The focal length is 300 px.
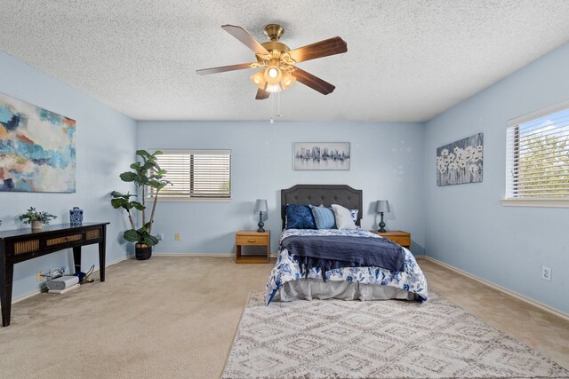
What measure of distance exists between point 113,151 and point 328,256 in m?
3.75

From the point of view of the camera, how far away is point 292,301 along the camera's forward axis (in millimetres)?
3029

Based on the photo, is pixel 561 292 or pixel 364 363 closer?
pixel 364 363

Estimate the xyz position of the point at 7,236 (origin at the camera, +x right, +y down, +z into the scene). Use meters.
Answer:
(-2.21, 0.38, 2.41)

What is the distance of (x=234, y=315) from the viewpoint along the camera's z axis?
2.67 metres

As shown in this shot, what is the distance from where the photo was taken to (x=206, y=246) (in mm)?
5375

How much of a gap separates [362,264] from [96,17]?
3144 millimetres

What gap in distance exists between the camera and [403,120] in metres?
5.30

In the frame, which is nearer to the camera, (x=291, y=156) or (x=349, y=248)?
(x=349, y=248)

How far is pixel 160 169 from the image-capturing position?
4988 mm

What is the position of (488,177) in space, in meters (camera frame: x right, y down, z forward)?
(2.50, -0.15, 3.70)

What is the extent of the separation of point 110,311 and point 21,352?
30.2 inches

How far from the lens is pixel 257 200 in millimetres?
5129

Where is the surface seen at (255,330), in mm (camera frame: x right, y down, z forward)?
(-224, 1096, 2342)

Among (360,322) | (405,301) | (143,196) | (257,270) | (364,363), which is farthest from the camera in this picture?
(143,196)

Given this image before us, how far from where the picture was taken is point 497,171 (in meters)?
3.55

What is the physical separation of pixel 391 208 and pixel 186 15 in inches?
173

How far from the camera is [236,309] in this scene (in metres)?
2.82

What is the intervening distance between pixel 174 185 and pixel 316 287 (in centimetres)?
348

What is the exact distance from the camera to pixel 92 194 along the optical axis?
4.23 metres

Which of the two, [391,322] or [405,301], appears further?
[405,301]

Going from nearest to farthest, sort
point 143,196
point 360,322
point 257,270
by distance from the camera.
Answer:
point 360,322
point 257,270
point 143,196

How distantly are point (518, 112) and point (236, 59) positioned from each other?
3006 millimetres
